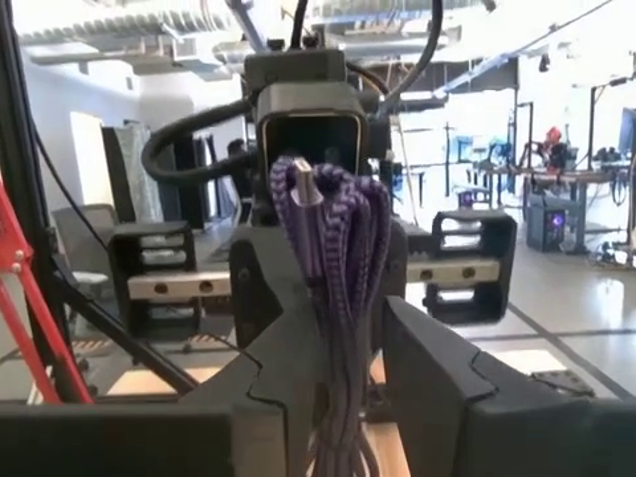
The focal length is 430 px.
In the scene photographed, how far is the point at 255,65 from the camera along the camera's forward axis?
0.788ft

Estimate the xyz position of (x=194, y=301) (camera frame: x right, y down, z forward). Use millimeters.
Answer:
(-59, 30, 205)

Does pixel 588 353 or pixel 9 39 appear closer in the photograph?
pixel 9 39

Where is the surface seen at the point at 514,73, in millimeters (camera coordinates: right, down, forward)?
(2314, -1939, 5080)

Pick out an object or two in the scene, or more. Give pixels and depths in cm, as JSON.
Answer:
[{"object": "metal plug", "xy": [304, 179], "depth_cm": 10.2}]

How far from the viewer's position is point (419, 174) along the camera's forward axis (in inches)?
196.82

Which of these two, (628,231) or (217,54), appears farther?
(217,54)

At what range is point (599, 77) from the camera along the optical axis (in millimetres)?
4684

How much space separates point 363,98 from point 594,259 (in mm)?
4911

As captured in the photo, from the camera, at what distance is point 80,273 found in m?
2.339

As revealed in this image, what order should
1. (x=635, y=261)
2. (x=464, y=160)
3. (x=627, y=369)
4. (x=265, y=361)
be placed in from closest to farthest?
(x=265, y=361), (x=627, y=369), (x=635, y=261), (x=464, y=160)

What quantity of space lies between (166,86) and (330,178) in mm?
5969

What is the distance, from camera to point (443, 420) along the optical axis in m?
0.072

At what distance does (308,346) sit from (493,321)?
0.157 m

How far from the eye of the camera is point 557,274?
3.922m

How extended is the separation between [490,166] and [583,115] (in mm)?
1075

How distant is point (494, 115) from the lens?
5079 mm

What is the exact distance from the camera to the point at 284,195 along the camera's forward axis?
10.4 cm
